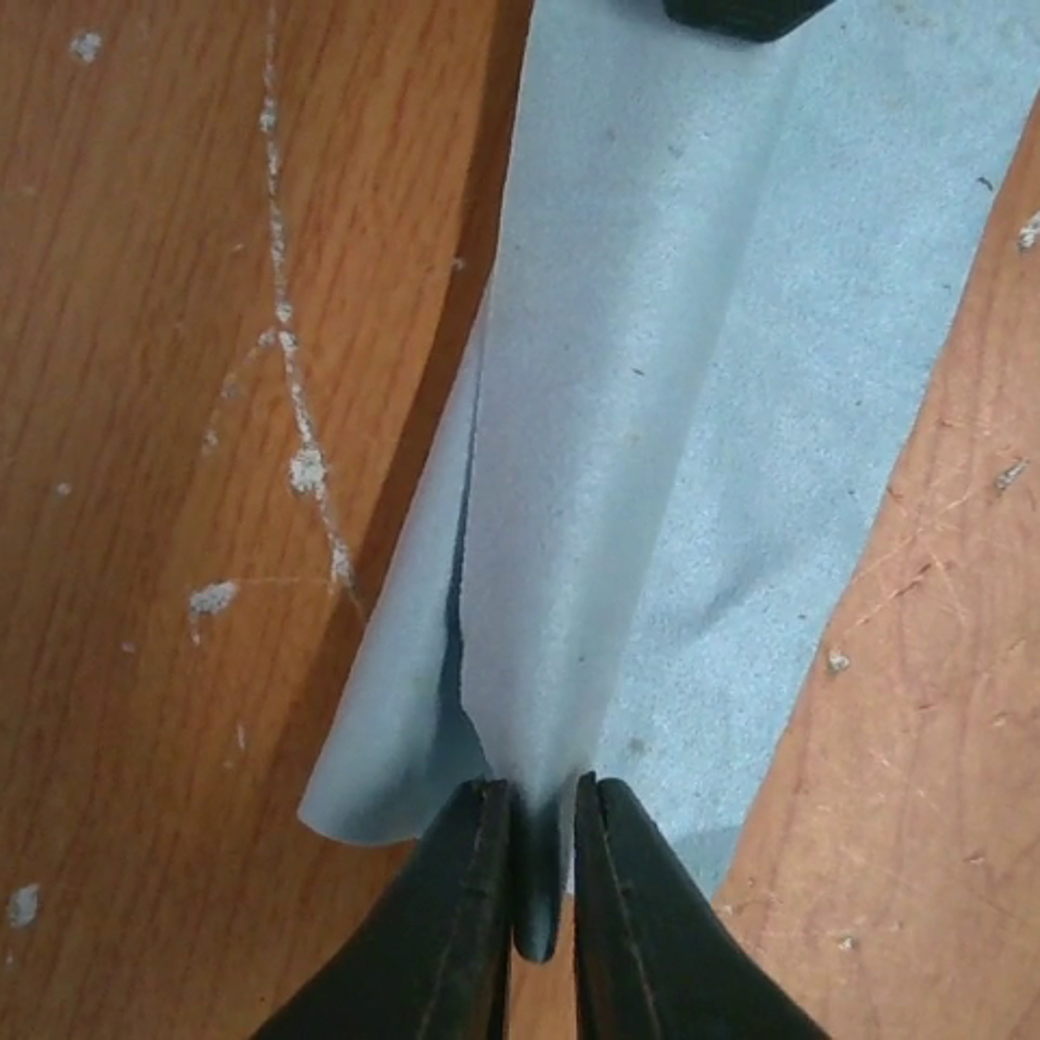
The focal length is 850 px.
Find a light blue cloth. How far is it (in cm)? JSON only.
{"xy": [742, 228], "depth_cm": 11.0}
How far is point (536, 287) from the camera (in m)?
0.104
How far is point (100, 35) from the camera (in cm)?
11.0
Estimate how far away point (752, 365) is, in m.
0.112
